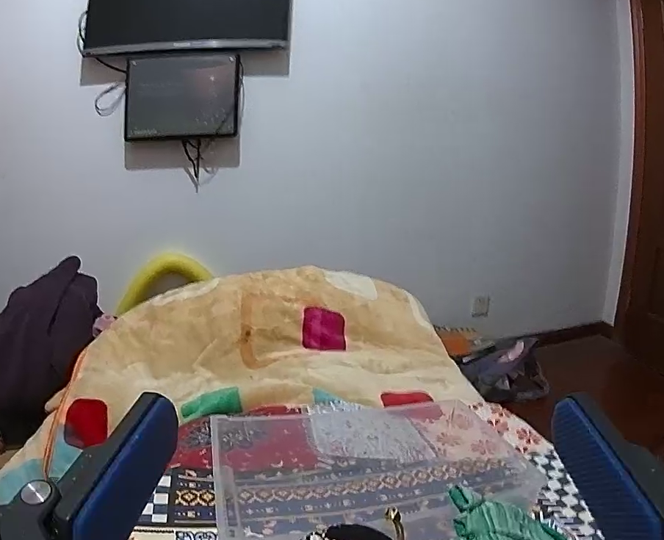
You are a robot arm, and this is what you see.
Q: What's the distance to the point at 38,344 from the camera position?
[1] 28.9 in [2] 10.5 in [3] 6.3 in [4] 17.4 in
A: [1] 28.9 in
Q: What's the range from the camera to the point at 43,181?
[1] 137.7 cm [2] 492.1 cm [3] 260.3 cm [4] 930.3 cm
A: [1] 137.7 cm
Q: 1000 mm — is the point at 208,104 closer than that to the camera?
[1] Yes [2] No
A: [2] No
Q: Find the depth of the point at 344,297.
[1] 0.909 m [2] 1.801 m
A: [1] 0.909 m
